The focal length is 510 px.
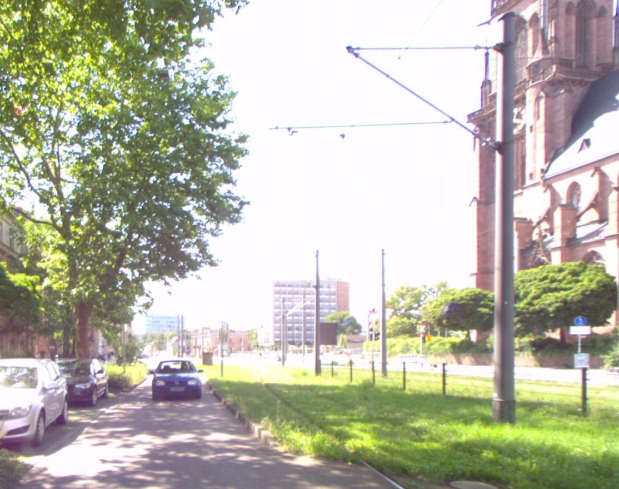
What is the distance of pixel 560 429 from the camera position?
11.0 metres

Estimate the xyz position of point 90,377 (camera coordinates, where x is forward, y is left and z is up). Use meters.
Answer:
(14.40, 6.81, -3.96)

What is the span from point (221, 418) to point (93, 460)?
5423mm

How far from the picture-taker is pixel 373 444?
852cm

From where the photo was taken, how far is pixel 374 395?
18.4 metres

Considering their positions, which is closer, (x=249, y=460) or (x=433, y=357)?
(x=249, y=460)

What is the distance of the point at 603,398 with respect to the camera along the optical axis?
19.7m

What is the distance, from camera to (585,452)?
8.58 meters

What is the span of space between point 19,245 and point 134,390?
32.5m

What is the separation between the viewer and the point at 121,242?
2140 cm

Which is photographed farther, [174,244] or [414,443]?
[174,244]

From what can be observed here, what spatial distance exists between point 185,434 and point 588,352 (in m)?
39.1

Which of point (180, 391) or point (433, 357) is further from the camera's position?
point (433, 357)

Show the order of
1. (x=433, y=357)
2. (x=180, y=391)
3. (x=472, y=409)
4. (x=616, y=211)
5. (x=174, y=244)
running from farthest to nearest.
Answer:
(x=433, y=357)
(x=616, y=211)
(x=174, y=244)
(x=180, y=391)
(x=472, y=409)

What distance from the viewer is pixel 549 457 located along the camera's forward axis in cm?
776

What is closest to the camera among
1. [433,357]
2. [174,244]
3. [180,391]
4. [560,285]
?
[180,391]

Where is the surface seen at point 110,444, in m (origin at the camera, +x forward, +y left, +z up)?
(8.23, 3.56, -3.54)

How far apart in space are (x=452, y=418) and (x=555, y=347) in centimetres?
3678

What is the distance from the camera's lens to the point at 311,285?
1197 inches

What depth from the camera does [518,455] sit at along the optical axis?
26.8ft

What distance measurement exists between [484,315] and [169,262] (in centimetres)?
4011

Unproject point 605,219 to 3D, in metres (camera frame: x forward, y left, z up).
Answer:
(62.96, -27.58, 1.47)

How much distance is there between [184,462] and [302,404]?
8.13 meters
